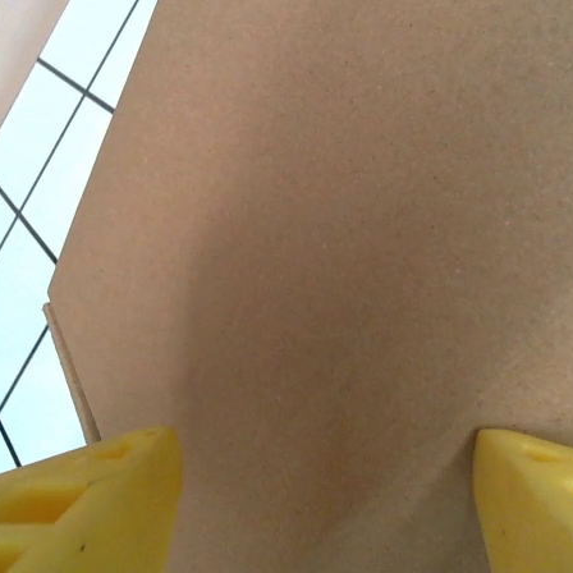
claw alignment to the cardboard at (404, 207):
Right: 2 centimeters, up: 4 centimeters
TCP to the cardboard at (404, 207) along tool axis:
3 centimeters
